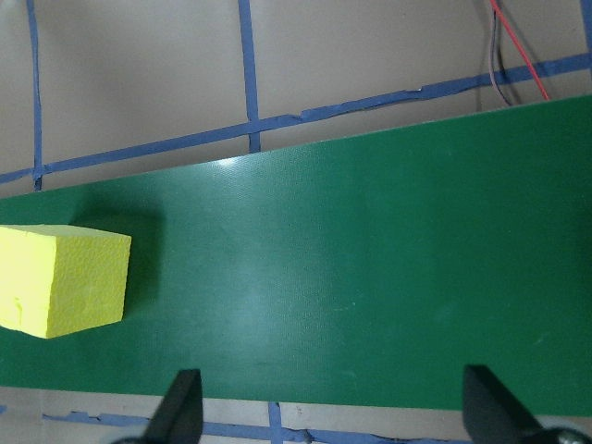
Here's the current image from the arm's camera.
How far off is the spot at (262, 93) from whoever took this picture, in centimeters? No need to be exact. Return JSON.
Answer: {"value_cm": 35}
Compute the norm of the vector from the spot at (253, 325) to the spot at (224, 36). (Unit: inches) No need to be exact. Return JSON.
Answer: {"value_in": 10}
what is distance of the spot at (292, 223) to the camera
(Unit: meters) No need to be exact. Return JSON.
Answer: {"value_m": 0.26}
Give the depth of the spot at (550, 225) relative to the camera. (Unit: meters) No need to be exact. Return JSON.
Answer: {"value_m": 0.21}
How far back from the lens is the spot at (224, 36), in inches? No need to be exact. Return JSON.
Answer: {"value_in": 14}
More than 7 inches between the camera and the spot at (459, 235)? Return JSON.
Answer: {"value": true}
